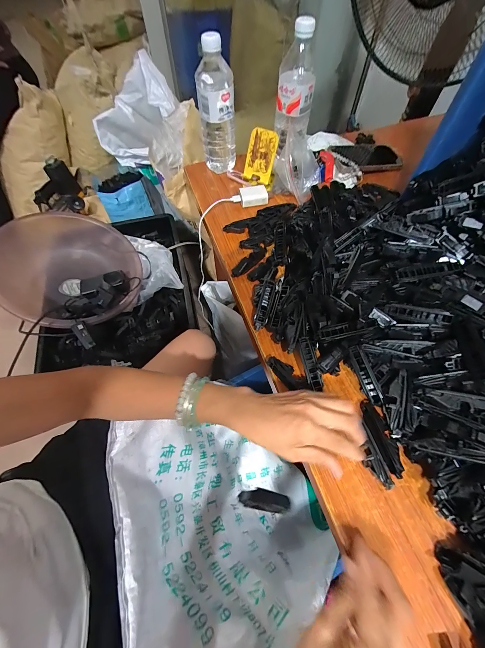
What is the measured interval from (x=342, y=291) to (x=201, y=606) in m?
0.469

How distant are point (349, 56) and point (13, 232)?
154.7 centimetres

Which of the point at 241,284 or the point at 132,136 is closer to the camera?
the point at 241,284

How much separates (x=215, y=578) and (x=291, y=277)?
0.480m

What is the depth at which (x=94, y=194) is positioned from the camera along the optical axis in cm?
118.5

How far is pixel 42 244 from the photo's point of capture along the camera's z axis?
82.7cm

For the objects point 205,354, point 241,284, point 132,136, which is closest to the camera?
point 241,284

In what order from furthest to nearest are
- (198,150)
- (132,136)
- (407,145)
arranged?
1. (132,136)
2. (198,150)
3. (407,145)

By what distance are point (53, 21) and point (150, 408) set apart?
2.067m

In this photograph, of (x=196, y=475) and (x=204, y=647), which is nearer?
(x=204, y=647)

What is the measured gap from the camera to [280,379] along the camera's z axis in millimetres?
356

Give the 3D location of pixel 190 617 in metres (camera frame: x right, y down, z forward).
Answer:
(-0.067, 0.376, 0.345)

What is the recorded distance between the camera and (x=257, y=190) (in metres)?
0.536

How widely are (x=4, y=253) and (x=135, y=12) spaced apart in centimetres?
118.1

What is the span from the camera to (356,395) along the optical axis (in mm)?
349

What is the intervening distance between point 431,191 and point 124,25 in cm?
154.6

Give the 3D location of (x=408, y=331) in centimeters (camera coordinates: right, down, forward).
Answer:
(20.7, 0.9, 33.4)

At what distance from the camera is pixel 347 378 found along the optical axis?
0.361 m

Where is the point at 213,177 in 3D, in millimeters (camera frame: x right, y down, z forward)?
(-66, -328, 604)

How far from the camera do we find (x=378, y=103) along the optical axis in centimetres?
122.3

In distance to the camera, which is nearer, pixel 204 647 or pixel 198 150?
pixel 204 647

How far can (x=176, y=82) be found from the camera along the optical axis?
1.170m

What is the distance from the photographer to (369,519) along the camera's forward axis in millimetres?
282
